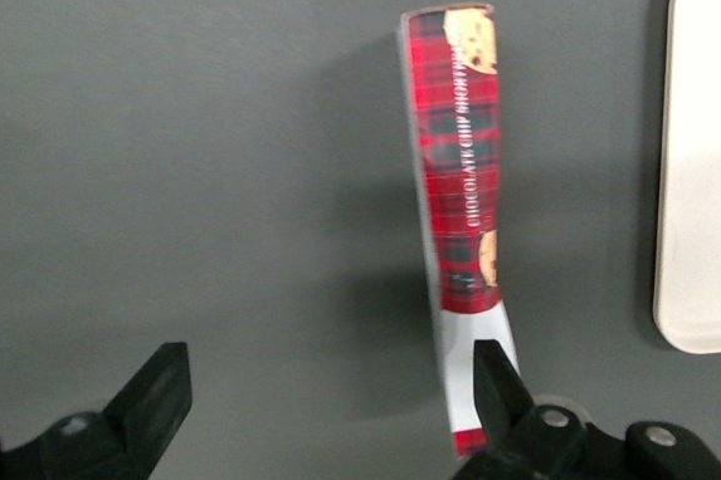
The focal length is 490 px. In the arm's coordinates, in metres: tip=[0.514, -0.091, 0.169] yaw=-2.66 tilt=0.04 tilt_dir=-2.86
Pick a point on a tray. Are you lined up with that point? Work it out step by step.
Tray: at (714, 155)
Going straight down, the gripper lands at: (334, 223)
Offset right in the image ~ 0.255 m
Offset up in the image ~ 0.043 m
Image right, in the arm's axes = (cos(yaw), sin(yaw)) = (cos(-2.66), sin(-2.66)) = (-0.886, -0.463)
Image up, in the arm's axes = (-sin(yaw), cos(yaw)) = (0.463, -0.886)
Move = offset right * image right + offset up * image up = 0.255 * (-0.886, -0.463) + 0.043 * (0.463, -0.886) = (-0.206, -0.156) m
New position = tip + move = (0.514, -0.091) + (-0.206, -0.156) = (0.308, -0.247) m
Distance to move = sqrt((-0.206)**2 + (-0.156)**2) = 0.258 m
Lined up (within 0.02 m)? 0.258 >= 0.02, so no
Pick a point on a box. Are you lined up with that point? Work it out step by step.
Box: at (464, 194)
Going straight down, the gripper lands at: (334, 223)
Offset right in the image ~ 0.062 m
Offset up in the image ~ 0.037 m
Image right, in the arm's axes = (cos(yaw), sin(yaw)) = (cos(-2.66), sin(-2.66)) = (-0.886, -0.463)
Image up, in the arm's axes = (-sin(yaw), cos(yaw)) = (0.463, -0.886)
Move = offset right * image right + offset up * image up = 0.062 * (-0.886, -0.463) + 0.037 * (0.463, -0.886) = (-0.038, -0.061) m
New position = tip + move = (0.514, -0.091) + (-0.038, -0.061) = (0.476, -0.152) m
Distance to move = sqrt((-0.038)**2 + (-0.061)**2) = 0.072 m
Lined up (within 0.02 m)? 0.072 >= 0.02, so no
